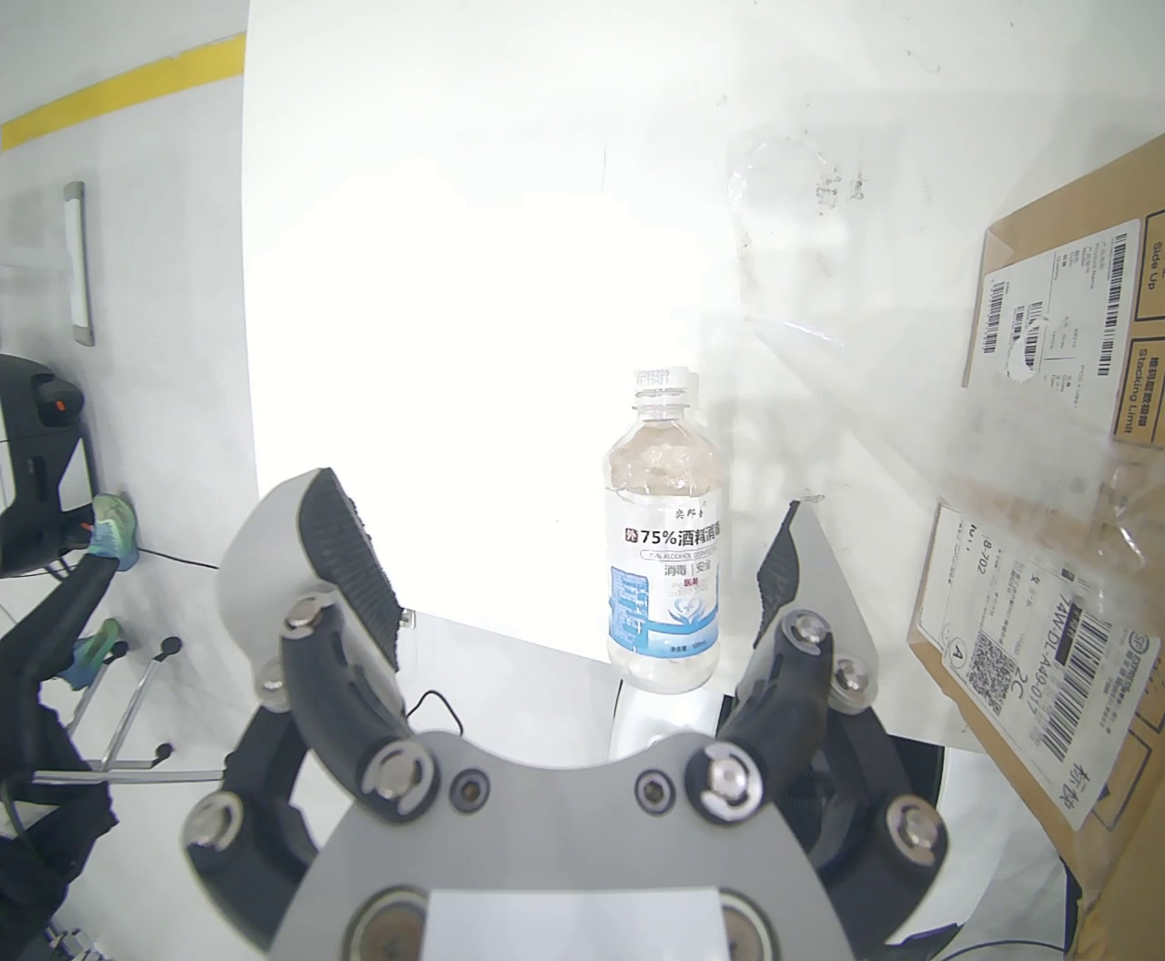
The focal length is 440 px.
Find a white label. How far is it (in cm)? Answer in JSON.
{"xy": [661, 541], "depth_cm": 22.1}
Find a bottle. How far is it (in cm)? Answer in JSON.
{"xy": [665, 471], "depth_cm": 21.9}
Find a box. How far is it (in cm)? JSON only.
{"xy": [1038, 315], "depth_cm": 16.3}
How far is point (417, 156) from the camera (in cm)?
27.2
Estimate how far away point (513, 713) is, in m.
1.138
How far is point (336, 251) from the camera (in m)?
0.303
